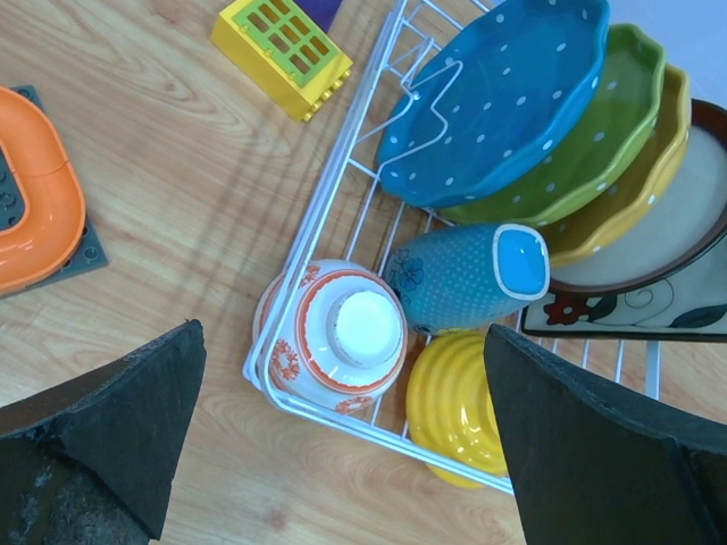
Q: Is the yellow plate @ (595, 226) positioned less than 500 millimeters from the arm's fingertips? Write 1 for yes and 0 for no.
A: 1
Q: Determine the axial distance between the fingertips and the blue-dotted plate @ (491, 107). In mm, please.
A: 240 millimeters
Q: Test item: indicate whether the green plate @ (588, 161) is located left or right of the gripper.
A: right
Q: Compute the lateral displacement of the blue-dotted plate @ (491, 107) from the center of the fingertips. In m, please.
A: 0.104 meters right
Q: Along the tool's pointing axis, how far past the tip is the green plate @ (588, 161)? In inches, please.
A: 7.3 inches
